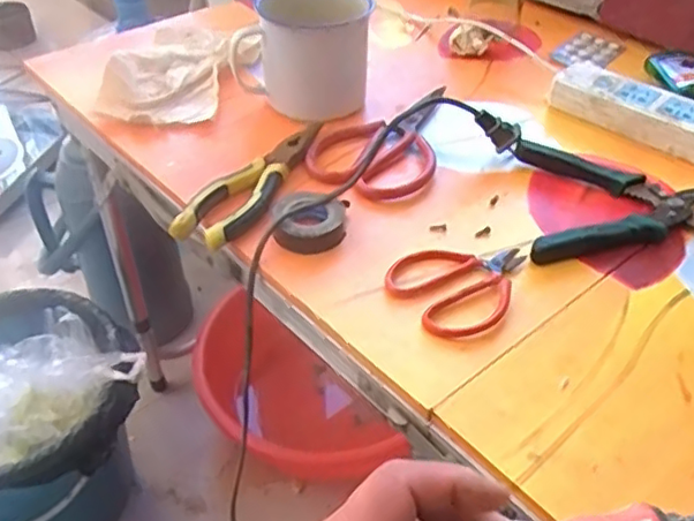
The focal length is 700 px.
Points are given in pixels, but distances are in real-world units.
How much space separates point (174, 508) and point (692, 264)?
729mm

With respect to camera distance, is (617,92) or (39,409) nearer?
(617,92)

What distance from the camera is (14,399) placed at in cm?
79.3

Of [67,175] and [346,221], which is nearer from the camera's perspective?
[346,221]

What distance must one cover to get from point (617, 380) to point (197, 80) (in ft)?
1.55

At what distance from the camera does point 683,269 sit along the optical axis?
1.663 feet

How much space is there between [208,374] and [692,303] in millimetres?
696

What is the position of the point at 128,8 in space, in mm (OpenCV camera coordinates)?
(-348, -401, 1113)

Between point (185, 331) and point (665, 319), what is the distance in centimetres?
83.5

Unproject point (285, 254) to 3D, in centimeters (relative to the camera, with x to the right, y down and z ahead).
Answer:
(-4.5, -0.5, 51.3)

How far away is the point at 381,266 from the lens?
50.4 centimetres

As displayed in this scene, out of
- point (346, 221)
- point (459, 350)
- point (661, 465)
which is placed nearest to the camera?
point (661, 465)

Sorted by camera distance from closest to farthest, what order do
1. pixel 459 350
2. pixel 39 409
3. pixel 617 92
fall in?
pixel 459 350 < pixel 617 92 < pixel 39 409

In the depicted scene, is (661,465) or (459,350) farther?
(459,350)

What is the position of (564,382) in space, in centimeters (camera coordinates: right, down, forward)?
(13.4, 7.5, 43.0)

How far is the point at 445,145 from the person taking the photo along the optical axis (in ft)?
2.04

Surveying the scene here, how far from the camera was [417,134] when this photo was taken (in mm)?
621

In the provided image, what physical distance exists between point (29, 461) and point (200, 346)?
1.045 feet

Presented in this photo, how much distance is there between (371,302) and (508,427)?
4.98 inches

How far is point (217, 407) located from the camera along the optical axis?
3.314ft

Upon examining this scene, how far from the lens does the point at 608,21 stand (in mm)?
774

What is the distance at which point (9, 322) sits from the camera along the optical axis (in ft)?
2.93

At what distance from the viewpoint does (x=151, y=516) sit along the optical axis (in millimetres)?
935
